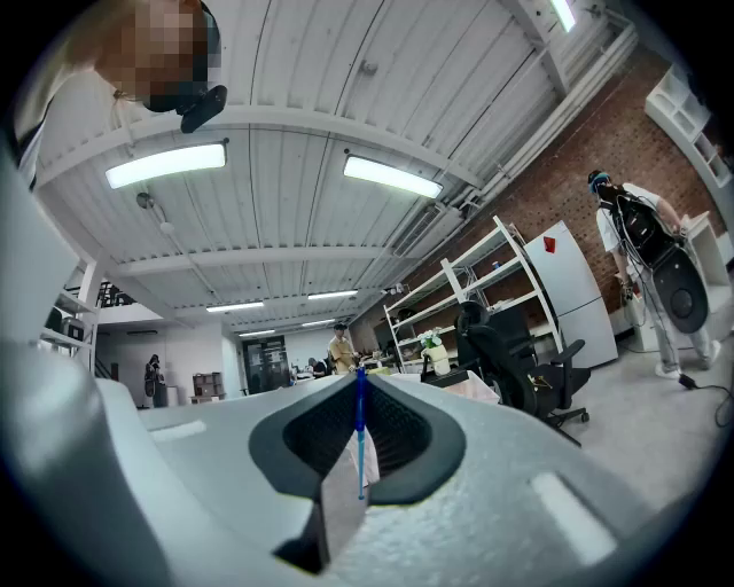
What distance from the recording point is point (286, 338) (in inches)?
211.61

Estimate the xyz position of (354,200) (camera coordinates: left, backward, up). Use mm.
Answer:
(129, -2141, 1186)

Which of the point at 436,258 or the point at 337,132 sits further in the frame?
the point at 436,258

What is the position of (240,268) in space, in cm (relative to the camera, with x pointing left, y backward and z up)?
(220.4, -268.0, 36.8)

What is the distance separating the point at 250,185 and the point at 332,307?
15.355 ft

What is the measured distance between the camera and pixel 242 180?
55.86 inches

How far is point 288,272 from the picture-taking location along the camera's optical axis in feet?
10.74

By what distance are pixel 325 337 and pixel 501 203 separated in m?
5.92

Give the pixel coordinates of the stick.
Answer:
[360,441]

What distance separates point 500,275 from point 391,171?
1872mm

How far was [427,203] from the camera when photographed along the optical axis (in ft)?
8.08

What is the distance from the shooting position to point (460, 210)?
235.8 centimetres

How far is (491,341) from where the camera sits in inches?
30.07

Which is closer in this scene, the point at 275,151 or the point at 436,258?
the point at 275,151

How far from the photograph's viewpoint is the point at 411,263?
13.184 feet

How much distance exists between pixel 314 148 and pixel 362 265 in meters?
2.63

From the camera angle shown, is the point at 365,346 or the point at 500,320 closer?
the point at 500,320

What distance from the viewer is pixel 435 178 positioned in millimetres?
2038
